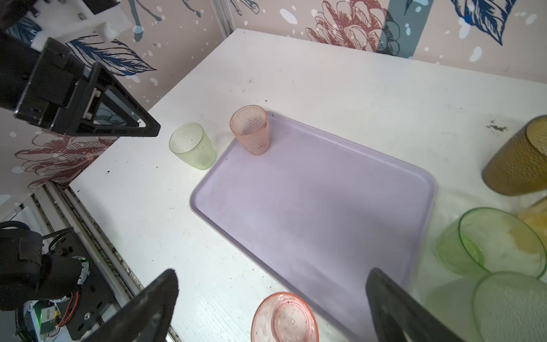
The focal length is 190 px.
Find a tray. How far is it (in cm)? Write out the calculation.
Position in the image: (322, 207)
Edge pixels: (274, 277), (375, 150)
Apparent size = √((375 - 274)² + (277 - 150)²) = 162 px
Physical size ≈ 27.6 cm
Distance = focal length · physical size / apparent size = 190 · 27.6 / 162 = 32.4 cm
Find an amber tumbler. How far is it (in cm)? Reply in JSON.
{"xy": [249, 125], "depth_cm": 41.6}
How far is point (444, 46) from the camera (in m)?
0.433
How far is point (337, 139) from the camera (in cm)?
39.1
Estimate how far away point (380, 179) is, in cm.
34.1
